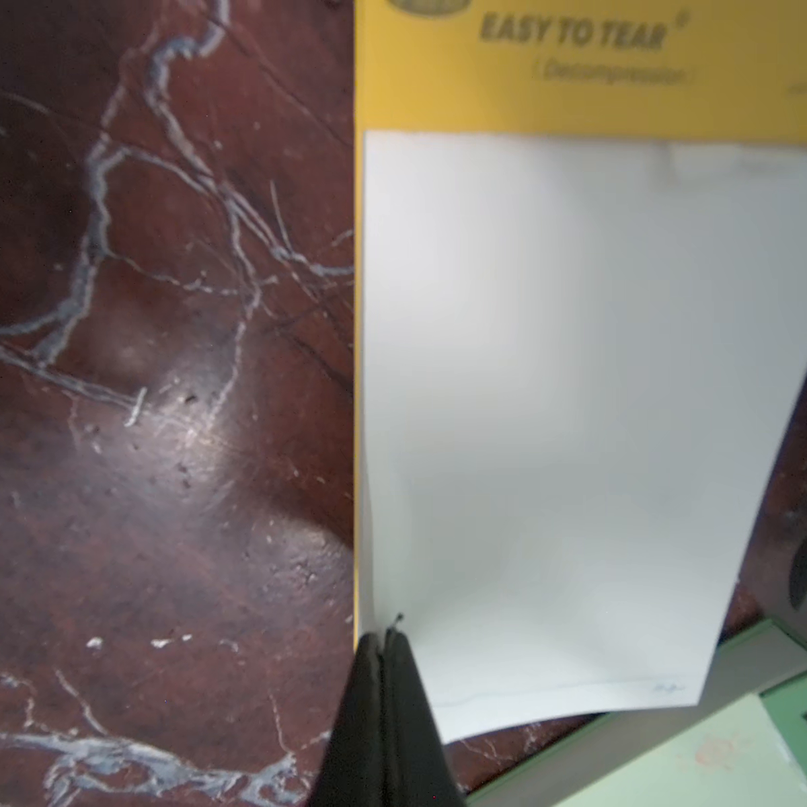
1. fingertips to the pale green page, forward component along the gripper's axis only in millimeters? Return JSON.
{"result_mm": 12}
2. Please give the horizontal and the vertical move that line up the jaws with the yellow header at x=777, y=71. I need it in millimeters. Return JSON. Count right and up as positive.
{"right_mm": 58, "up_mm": 98}
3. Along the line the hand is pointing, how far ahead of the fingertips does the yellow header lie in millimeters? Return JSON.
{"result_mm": 18}
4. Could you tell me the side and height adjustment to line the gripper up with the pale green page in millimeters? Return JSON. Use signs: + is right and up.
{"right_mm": 101, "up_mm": -60}
